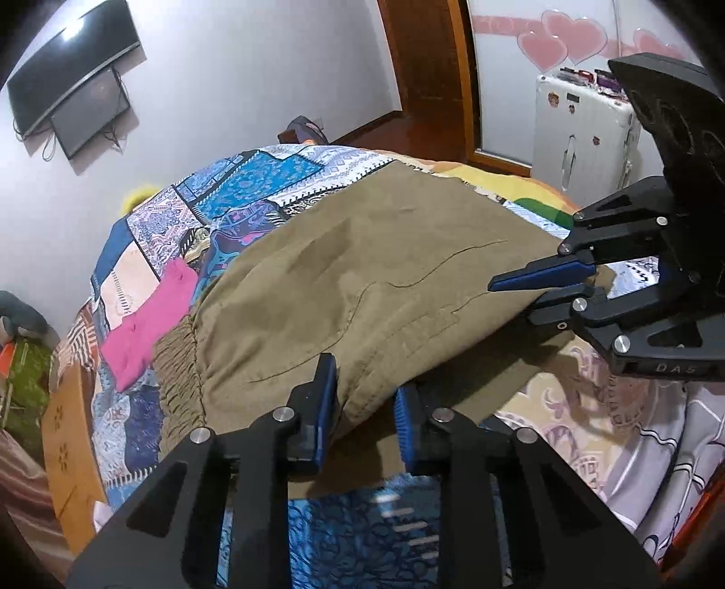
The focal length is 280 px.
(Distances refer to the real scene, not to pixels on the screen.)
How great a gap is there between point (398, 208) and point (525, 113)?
1.217m

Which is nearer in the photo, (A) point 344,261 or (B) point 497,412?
(B) point 497,412

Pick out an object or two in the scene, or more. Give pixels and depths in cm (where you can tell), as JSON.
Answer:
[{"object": "bed", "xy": [254, 181], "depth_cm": 53.0}, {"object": "olive pants", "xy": [385, 281]}]

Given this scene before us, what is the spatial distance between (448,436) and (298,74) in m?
1.978

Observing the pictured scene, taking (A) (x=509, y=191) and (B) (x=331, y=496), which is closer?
(B) (x=331, y=496)

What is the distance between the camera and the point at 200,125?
1.108 metres

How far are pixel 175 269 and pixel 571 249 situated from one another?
55.7 centimetres

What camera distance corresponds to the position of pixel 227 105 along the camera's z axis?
1158 mm

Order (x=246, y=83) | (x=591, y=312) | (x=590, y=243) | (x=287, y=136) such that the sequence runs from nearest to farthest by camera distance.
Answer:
(x=591, y=312)
(x=590, y=243)
(x=287, y=136)
(x=246, y=83)

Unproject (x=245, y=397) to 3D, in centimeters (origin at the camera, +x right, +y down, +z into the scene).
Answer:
(-6.6, 5.9, 13.8)

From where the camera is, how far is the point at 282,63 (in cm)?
123.1

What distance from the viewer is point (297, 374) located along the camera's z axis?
0.140 meters

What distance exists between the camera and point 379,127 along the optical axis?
80.96 inches

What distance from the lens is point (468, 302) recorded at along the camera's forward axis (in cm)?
13.9

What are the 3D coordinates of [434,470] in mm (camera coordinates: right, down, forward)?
(19, 49, 63)

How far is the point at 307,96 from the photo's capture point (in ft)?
4.908

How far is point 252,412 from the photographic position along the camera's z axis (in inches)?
5.13

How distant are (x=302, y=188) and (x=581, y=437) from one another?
453 mm
